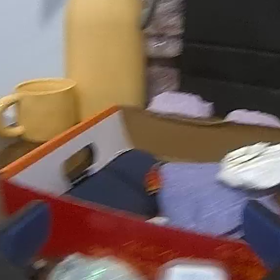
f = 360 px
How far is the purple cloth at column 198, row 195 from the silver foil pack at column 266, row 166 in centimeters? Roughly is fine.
I get 6 centimeters.
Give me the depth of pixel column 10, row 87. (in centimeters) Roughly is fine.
It's roughly 109 centimeters from the lens.
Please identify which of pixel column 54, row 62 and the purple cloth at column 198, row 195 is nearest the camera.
Looks like the purple cloth at column 198, row 195.
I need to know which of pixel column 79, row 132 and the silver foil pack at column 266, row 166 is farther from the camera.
Farther: pixel column 79, row 132
